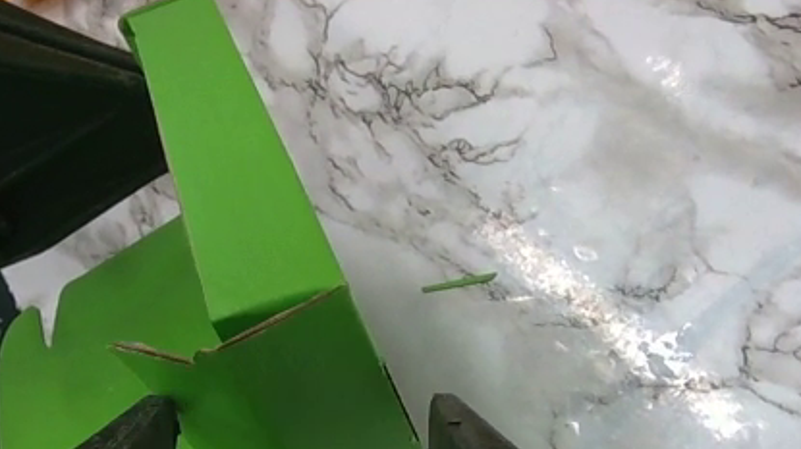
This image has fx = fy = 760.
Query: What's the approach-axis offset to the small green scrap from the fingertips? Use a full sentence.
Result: Projected onto the approach axis, the distance from the fingertips to the small green scrap comes to 104 mm.
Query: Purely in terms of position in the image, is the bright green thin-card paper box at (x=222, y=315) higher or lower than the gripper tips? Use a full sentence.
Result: In the image, the bright green thin-card paper box at (x=222, y=315) appears higher than the gripper tips.
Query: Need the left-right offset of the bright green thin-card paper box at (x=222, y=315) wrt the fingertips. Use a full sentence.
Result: The sideways correction needed to align the end effector with the bright green thin-card paper box is 11 mm to the left.
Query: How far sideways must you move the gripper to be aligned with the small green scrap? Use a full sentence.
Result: To line the gripper up with the small green scrap, it needs to move 64 mm to the right.
